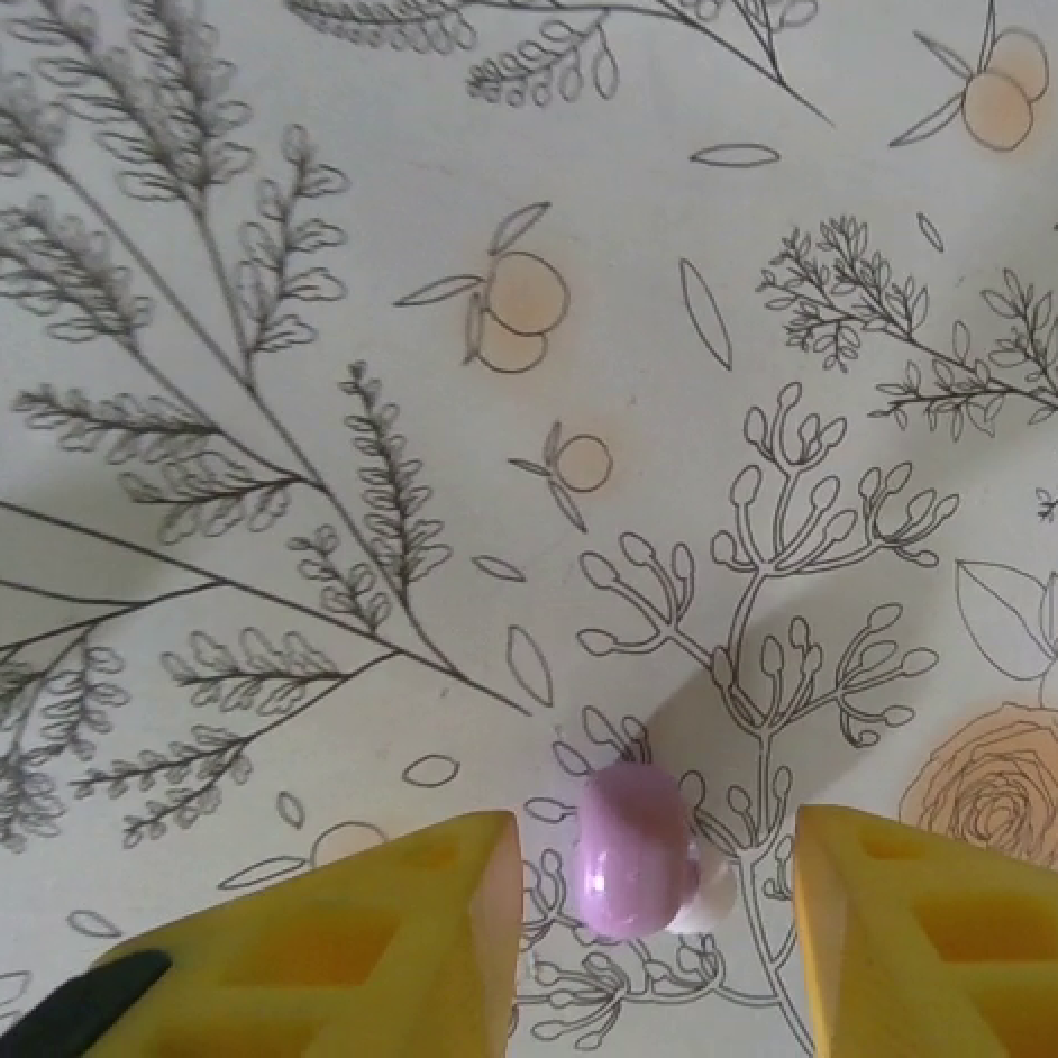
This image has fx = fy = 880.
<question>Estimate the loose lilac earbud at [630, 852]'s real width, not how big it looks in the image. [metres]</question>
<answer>It's about 0.015 metres across.</answer>
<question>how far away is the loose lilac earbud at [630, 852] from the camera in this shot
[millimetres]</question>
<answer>It's 106 millimetres away.</answer>
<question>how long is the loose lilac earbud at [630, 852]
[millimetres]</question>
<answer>Roughly 22 millimetres.</answer>
